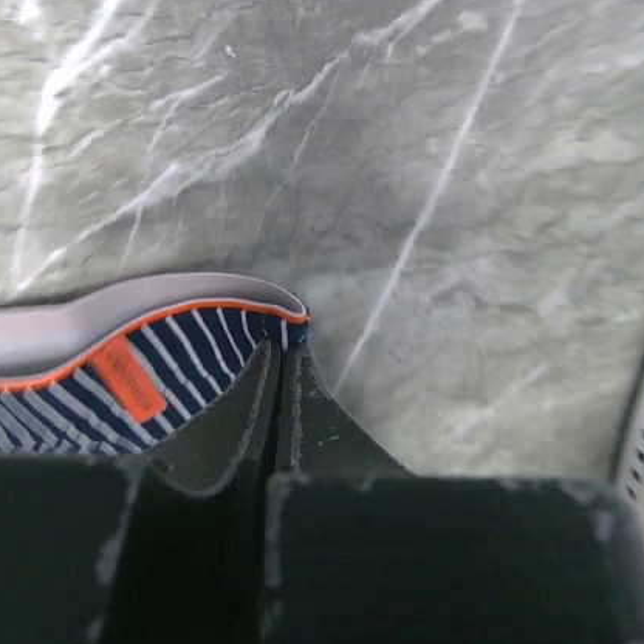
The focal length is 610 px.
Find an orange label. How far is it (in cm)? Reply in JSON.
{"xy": [113, 361], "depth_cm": 16.9}
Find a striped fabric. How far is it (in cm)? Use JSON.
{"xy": [140, 384], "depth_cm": 17.6}
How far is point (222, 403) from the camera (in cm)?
10.1
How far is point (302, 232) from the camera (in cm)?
17.2
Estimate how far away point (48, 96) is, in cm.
13.5
